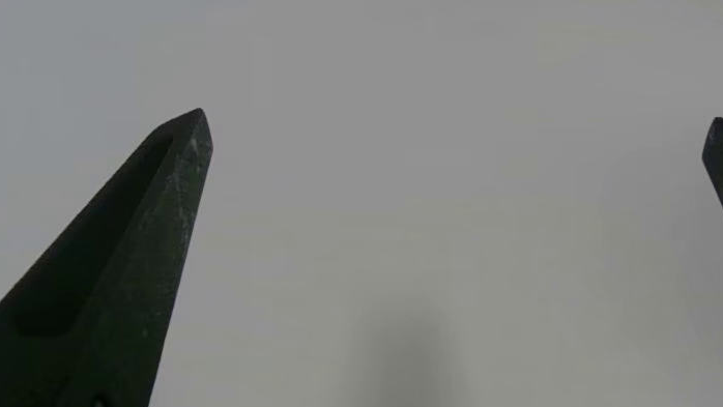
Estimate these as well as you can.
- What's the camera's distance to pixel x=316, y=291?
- ~9.7 inches
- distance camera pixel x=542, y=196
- ~10.3 inches
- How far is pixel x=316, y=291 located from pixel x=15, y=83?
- ~7.8 inches
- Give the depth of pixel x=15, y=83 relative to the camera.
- ~13.1 inches
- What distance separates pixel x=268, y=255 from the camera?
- ~10.1 inches
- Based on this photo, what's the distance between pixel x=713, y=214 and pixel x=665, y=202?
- ~0.7 inches
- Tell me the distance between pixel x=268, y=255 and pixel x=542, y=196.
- ~4.3 inches
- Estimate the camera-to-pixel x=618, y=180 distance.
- ~10.4 inches
